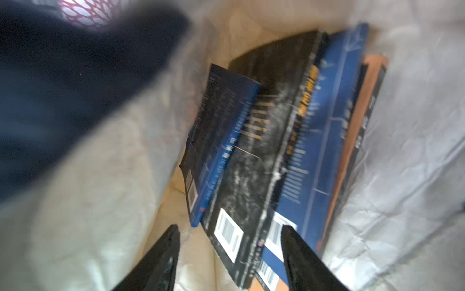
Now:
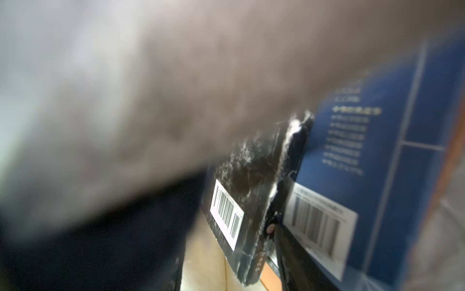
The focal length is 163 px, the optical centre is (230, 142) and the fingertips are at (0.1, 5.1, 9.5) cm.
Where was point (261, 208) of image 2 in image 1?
[255, 228]
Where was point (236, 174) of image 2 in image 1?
[238, 204]
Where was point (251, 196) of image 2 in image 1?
[249, 219]
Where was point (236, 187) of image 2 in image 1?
[238, 214]
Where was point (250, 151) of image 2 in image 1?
[249, 189]
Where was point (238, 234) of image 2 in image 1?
[238, 248]
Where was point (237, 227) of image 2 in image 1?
[237, 244]
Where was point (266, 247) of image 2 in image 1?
[257, 257]
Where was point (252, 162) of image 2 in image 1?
[250, 196]
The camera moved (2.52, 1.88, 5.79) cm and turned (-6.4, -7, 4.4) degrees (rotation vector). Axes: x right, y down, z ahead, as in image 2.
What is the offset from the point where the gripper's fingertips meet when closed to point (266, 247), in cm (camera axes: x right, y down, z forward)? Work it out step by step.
In image 1: (257, 257)
Lens distortion: small, but non-square pixels can throw off triangulation
Depth by eye: about 9.3 cm
Right of the camera: about 2.1 cm
Down from the camera: about 5.6 cm
From the fingertips = (right, down, depth) - fingertips = (2.1, 5.6, 9.3) - (0.1, 5.1, 9.5) = (2.0, 0.5, -0.2) cm
Between the fingers? yes
